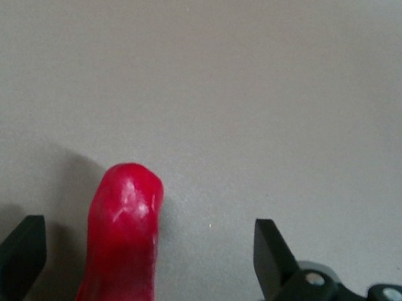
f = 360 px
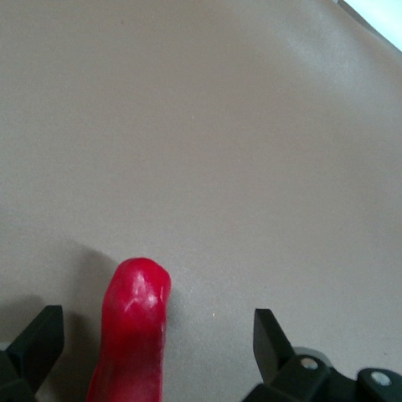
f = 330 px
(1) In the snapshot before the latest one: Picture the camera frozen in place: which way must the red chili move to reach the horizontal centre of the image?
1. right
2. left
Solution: 1.
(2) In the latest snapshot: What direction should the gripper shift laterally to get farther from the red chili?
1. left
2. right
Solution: 2.
